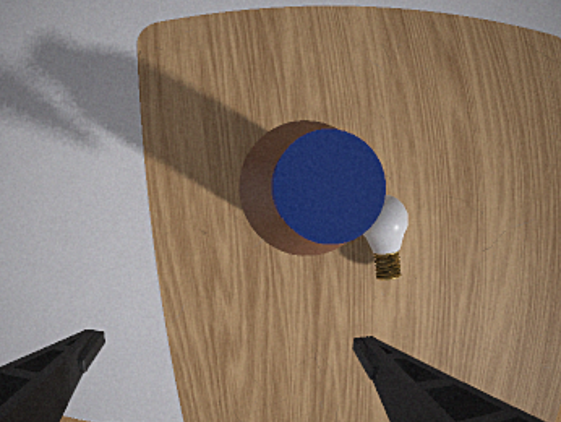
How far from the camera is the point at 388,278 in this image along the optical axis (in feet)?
0.69

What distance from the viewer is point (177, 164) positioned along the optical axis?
0.722 ft

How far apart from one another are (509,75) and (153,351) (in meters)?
0.34

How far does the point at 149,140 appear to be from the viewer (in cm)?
21.8

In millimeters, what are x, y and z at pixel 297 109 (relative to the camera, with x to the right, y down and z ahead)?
(12, -65, 224)

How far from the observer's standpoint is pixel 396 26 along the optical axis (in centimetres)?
22.6

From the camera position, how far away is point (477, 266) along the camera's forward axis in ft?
0.79

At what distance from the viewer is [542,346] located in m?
0.25

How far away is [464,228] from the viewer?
23.7 centimetres

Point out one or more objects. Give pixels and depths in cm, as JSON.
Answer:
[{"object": "bottle", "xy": [310, 187], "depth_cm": 9.2}, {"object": "bulb", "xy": [388, 237], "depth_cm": 20.4}]

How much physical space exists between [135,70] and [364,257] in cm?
19.6

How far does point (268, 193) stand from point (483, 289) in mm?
216

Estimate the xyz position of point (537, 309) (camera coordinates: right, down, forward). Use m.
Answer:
(0.224, 0.078, 0.248)

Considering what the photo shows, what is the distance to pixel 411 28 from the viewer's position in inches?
8.94
